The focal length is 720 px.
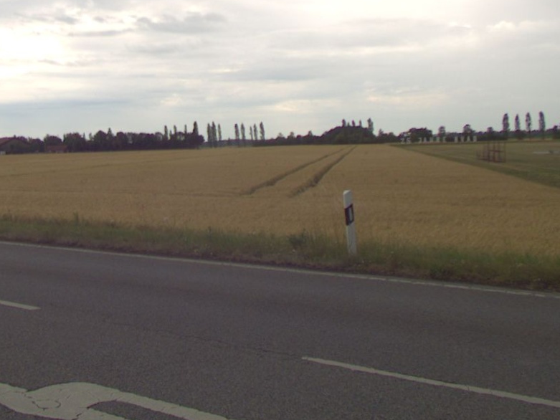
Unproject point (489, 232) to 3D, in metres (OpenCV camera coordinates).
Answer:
(3.93, 0.38, 15.28)

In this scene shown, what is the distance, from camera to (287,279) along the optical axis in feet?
30.8

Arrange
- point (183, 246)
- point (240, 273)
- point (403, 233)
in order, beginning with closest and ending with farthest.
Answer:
point (240, 273) → point (183, 246) → point (403, 233)

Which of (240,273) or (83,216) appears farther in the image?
(83,216)

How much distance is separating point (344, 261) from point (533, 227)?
7.64 m

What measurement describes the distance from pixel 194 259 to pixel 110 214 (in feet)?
28.8

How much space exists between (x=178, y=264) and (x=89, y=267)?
1.32 meters

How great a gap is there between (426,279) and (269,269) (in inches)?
79.4

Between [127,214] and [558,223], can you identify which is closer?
[558,223]

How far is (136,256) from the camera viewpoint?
11412mm

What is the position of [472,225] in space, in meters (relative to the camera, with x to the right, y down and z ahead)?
(4.11, 0.29, 17.40)

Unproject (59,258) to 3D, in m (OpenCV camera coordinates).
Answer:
(-3.47, 0.78, 11.04)

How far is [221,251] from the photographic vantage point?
36.4 ft

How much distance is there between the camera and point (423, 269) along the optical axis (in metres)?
9.81

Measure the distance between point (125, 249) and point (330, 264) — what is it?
3.59 m

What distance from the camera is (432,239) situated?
14.5 metres

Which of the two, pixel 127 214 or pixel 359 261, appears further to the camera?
pixel 127 214

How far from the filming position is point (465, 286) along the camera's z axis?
903 centimetres

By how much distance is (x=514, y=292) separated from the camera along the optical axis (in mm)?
8671

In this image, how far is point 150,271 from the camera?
996 cm

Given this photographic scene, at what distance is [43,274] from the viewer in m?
9.38

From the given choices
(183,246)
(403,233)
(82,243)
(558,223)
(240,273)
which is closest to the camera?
(240,273)

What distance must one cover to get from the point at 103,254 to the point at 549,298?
644cm
